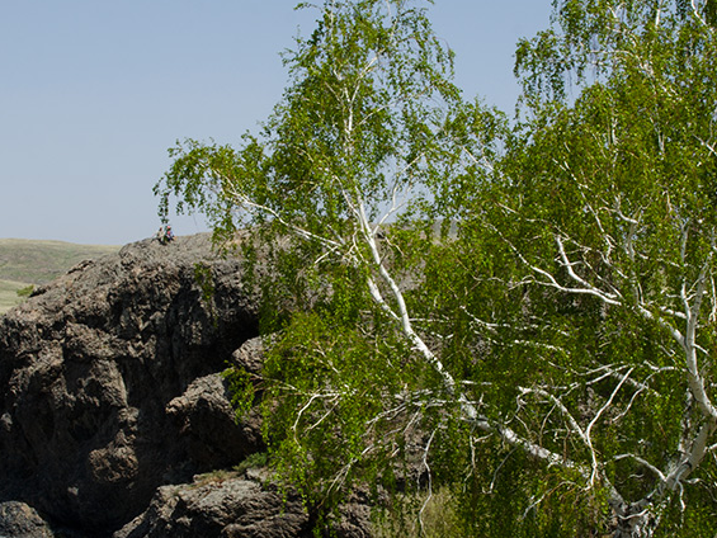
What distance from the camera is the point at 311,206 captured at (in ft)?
39.0

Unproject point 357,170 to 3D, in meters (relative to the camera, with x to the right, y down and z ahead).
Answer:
(-0.01, -1.11, 11.84)

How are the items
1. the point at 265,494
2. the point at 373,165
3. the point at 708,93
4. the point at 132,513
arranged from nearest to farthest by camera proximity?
the point at 708,93
the point at 373,165
the point at 265,494
the point at 132,513

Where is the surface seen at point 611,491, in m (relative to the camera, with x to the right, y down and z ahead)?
(2.44, 2.16, 9.87)

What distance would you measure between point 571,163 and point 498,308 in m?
1.82

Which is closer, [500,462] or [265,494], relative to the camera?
[500,462]

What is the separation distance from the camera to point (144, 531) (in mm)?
19578

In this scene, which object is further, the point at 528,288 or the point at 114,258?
the point at 114,258

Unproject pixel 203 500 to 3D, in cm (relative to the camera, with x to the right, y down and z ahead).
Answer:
(-263, 393, 1733)

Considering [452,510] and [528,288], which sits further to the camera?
[452,510]

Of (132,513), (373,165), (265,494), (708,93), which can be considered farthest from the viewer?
(132,513)

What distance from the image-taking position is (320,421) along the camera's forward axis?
1043cm

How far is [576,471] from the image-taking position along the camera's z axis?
971 cm

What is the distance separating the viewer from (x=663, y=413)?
10.1 metres

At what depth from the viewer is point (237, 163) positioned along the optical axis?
471 inches

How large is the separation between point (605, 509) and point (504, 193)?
10.9 feet

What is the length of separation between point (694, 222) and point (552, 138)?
162 centimetres

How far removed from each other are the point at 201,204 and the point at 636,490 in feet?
19.9

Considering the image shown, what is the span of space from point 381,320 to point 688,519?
3.86 metres

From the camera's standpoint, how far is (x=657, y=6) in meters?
12.5

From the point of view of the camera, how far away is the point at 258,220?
1215 centimetres

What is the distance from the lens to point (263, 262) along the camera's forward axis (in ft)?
59.3

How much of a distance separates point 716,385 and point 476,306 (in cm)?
257
